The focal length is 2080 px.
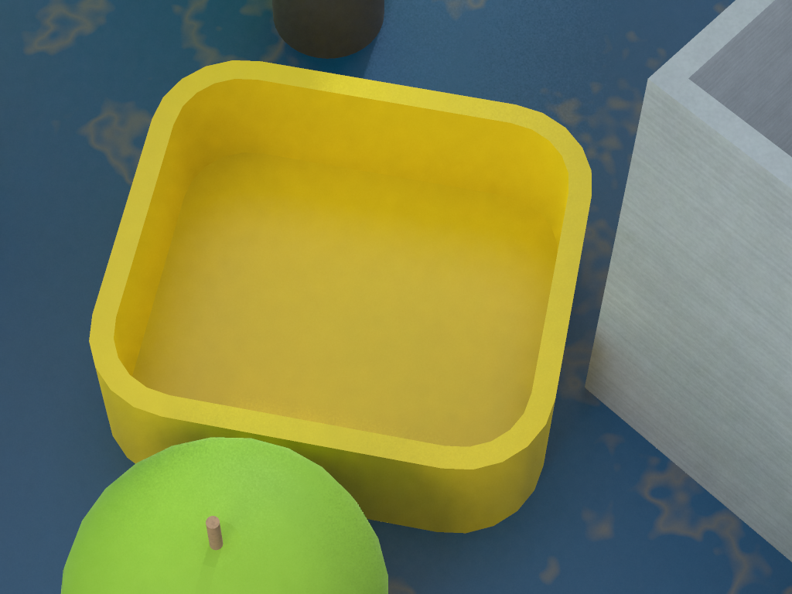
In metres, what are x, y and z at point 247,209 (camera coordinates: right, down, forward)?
(-0.034, -0.020, 0.483)

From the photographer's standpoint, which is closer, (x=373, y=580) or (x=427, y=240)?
(x=373, y=580)

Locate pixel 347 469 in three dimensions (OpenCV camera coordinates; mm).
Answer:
(-10, 36, 429)

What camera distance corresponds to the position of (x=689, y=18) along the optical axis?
51.5 cm

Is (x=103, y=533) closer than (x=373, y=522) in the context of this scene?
Yes

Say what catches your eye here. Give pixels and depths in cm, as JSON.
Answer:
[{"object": "tray", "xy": [348, 285], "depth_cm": 47.4}]

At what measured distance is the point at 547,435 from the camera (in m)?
0.438

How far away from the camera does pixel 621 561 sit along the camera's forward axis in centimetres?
44.6

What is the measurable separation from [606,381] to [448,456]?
51 mm

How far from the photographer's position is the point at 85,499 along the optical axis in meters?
0.451

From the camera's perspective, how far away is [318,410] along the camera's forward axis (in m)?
0.459

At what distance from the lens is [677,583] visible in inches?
17.46

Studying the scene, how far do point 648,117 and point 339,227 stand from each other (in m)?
0.127

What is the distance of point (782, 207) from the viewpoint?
0.356 meters

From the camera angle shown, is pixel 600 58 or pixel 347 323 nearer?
pixel 347 323

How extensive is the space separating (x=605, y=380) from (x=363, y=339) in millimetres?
55

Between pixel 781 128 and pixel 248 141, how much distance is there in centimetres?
12.8

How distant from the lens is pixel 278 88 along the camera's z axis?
46.6cm
